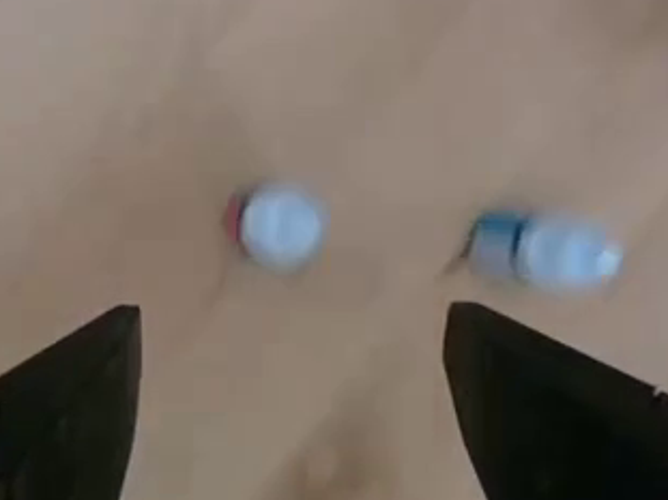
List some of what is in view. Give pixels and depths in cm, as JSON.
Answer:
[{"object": "tiny red bottle", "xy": [278, 230], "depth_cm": 16.5}]

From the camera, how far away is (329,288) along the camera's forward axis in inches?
8.01

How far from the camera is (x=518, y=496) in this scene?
9.0 centimetres

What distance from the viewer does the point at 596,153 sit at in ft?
0.743

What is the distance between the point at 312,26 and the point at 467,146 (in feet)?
0.191

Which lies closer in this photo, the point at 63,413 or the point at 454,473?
the point at 63,413

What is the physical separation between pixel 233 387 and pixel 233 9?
0.106 m

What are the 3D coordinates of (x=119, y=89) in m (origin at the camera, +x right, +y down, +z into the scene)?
(-0.058, -0.043, 0.180)

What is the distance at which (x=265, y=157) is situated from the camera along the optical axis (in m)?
0.194

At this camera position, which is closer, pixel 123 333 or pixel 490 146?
pixel 123 333

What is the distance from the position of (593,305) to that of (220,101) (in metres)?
0.132

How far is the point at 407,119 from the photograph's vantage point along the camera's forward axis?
0.677 feet

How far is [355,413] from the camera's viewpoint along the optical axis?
209 mm

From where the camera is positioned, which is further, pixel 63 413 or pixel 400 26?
pixel 400 26

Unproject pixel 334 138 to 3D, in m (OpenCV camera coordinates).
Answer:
(-0.001, -0.032, 0.200)

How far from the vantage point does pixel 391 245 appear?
208mm

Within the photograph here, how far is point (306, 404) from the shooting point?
0.204m

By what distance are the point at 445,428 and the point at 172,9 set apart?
0.479 ft
